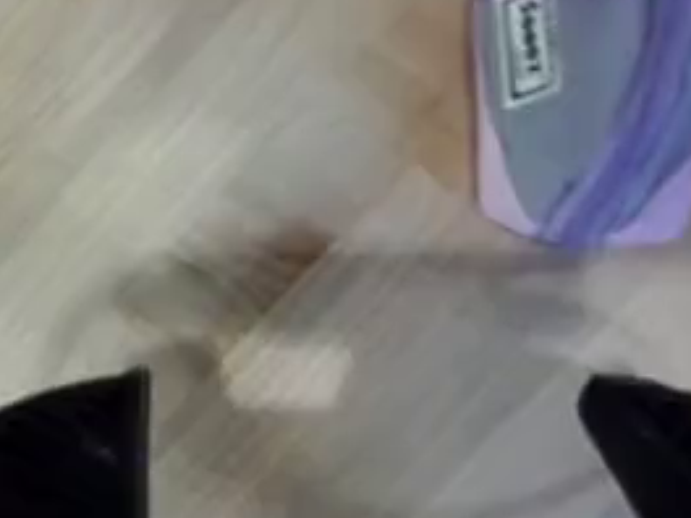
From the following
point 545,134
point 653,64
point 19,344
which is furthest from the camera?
point 19,344

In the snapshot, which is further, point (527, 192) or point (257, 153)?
point (257, 153)

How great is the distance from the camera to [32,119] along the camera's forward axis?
372 mm

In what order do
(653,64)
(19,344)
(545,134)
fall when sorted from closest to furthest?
(653,64) < (545,134) < (19,344)

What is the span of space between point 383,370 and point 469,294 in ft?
0.139

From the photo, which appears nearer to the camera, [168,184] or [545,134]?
[545,134]

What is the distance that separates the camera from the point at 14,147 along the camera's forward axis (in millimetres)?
370

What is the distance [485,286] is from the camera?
1.217 feet

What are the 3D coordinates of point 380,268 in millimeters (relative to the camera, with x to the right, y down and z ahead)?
(12, 4, 370)

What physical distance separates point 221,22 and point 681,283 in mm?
196

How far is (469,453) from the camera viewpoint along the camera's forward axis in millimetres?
365

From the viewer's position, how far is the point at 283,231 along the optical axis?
0.370 meters

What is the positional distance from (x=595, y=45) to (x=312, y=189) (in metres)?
0.113

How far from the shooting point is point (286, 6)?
379 mm

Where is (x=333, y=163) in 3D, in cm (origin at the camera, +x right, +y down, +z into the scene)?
(-0.5, -3.6, 37.4)

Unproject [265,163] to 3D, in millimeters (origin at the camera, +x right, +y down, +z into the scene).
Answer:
(-31, -37, 373)

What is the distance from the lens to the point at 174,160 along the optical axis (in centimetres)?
37.2

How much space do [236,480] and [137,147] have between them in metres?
0.136

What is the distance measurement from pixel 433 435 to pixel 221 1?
186 millimetres

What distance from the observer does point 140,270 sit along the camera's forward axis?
36.7cm

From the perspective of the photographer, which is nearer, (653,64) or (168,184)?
(653,64)

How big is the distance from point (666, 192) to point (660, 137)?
0.044 m

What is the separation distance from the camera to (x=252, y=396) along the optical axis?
36.4 centimetres
